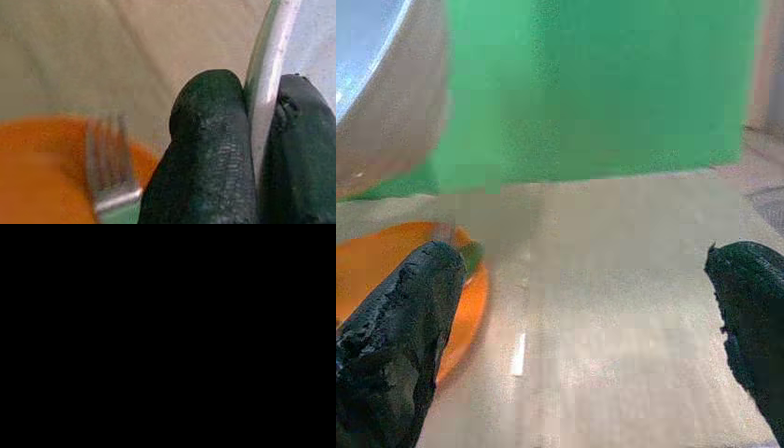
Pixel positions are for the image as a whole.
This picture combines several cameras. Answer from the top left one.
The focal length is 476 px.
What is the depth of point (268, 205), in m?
0.070
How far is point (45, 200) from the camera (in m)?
0.236
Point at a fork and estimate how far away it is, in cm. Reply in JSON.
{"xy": [115, 170], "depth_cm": 26.0}
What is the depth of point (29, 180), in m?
0.238
